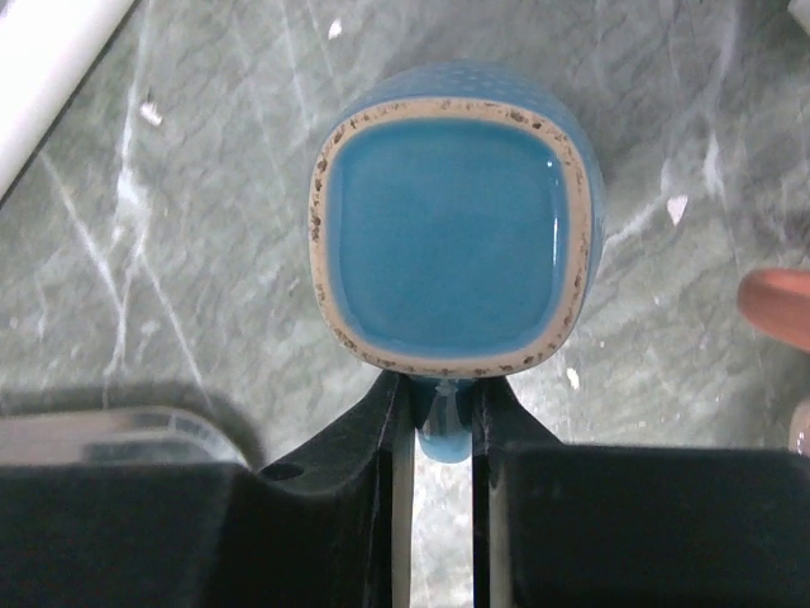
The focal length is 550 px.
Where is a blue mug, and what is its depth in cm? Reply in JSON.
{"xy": [457, 189], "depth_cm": 9.5}
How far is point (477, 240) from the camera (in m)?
0.10
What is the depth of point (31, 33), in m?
0.17
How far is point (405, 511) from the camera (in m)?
0.10
